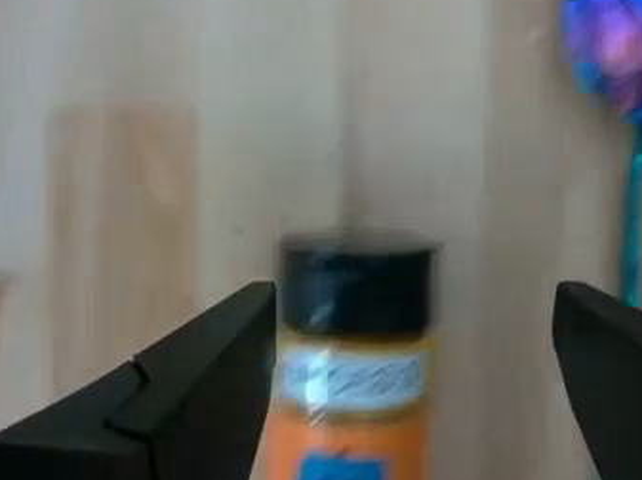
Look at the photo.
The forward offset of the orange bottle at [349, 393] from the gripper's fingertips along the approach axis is 3.0 centimeters.
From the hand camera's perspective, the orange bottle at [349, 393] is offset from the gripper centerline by 4.2 centimeters down.
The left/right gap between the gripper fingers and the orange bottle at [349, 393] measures 1.4 centimeters left.
